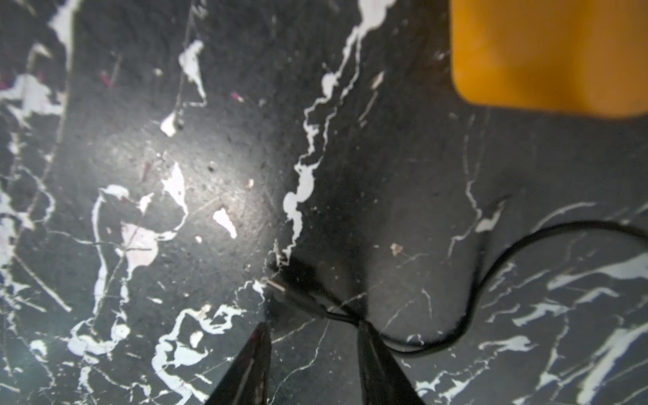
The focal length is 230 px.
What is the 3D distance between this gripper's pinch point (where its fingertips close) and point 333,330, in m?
0.009

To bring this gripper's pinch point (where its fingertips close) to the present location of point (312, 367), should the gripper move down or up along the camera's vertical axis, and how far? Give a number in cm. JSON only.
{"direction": "down", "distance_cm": 2.3}

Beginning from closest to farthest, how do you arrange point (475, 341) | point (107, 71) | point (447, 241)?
point (107, 71) → point (447, 241) → point (475, 341)

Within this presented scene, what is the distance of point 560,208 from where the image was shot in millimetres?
72

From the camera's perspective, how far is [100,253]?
8.4 cm

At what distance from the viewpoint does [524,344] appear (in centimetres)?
10.1

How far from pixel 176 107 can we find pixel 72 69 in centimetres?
2.6

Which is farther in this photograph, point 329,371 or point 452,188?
point 329,371

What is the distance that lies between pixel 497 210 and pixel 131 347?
16.2cm

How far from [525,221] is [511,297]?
33 millimetres

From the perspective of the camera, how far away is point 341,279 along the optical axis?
0.087m

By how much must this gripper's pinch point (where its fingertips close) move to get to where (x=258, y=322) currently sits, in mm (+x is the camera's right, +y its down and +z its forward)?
(-25, -4, 3)

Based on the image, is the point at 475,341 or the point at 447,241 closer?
the point at 447,241

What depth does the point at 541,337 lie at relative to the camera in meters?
0.099

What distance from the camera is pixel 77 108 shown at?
0.062 metres

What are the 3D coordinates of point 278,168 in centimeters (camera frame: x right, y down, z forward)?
(-1.1, -1.0, 6.8)

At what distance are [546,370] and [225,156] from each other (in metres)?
0.169

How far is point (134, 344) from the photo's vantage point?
10.7 centimetres

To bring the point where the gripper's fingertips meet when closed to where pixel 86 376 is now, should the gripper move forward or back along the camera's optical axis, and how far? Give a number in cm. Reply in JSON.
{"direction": "forward", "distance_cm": 2.5}

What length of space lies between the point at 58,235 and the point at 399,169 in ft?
0.391

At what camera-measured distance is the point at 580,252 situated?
0.260 feet

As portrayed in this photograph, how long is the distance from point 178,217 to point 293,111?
51 mm

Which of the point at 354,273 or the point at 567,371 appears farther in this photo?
the point at 567,371

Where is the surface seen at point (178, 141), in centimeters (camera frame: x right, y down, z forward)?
(-3.9, -1.7, 6.6)

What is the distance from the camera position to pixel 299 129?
6.3 cm

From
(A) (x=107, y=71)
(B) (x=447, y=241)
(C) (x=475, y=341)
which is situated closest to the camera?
(A) (x=107, y=71)

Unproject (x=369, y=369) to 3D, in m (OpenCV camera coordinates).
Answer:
(0.019, 0.053, 0.078)
